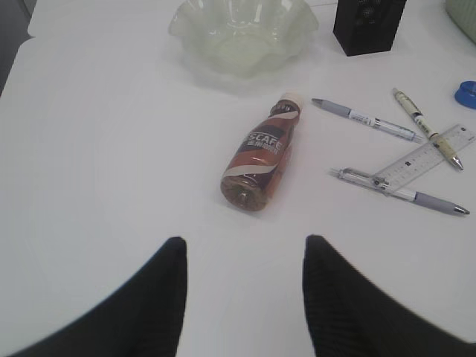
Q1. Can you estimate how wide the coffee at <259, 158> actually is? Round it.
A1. 6 cm

